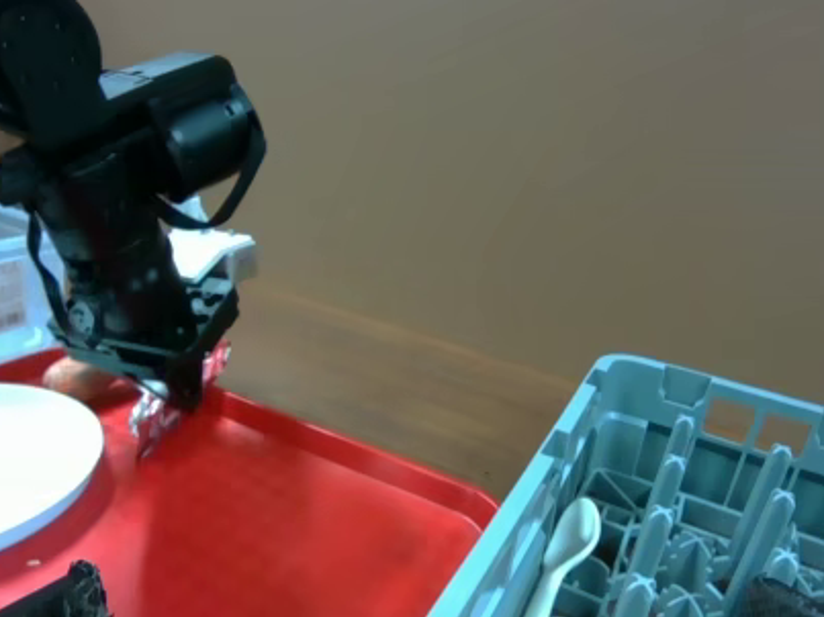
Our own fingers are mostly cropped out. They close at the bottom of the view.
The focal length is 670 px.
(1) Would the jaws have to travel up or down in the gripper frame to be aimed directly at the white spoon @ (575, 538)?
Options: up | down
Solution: down
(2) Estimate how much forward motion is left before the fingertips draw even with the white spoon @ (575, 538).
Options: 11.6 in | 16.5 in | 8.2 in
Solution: 8.2 in
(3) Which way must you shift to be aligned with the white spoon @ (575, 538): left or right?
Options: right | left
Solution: right
